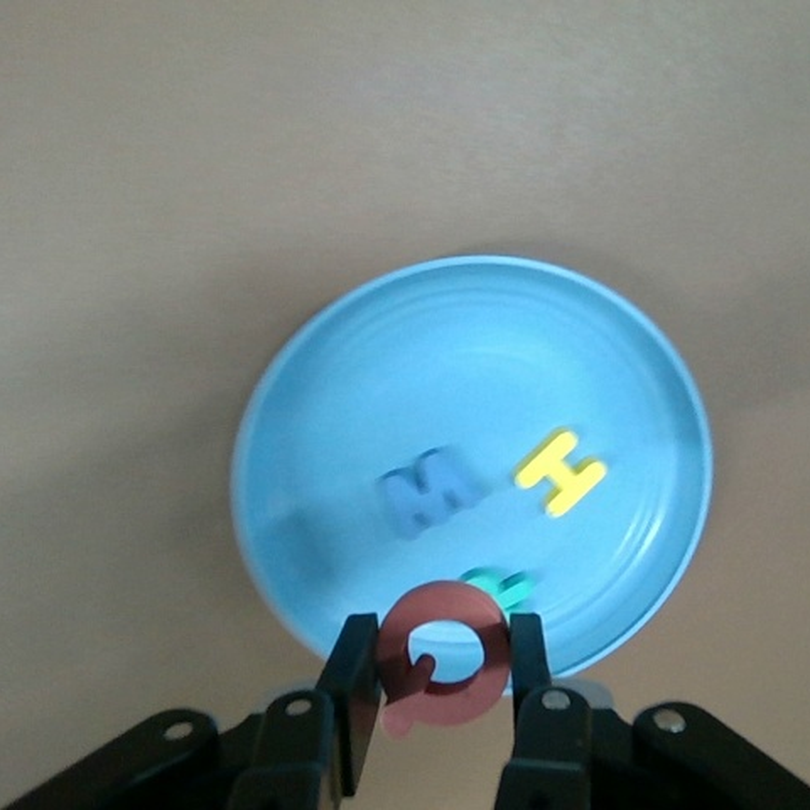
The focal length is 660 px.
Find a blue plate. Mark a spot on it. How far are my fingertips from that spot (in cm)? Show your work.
Where the fingertips would meet: at (443, 645), depth ≈ 16.4 cm
Blue plate: at (394, 421), depth ≈ 27.7 cm
Ahead = object depth - fingertip depth = 27.7 - 16.4 = 11.3 cm
Right of the fingertips ≈ -2.8 cm
Down from the fingertips ≈ -5.4 cm
Distance = √(ahead² + right² + down²) = √(11.3² + (-2.8)² + (-5.4)²) = 12.8 cm
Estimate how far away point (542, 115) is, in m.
0.255
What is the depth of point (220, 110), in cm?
24.1
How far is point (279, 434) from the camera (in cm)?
26.4
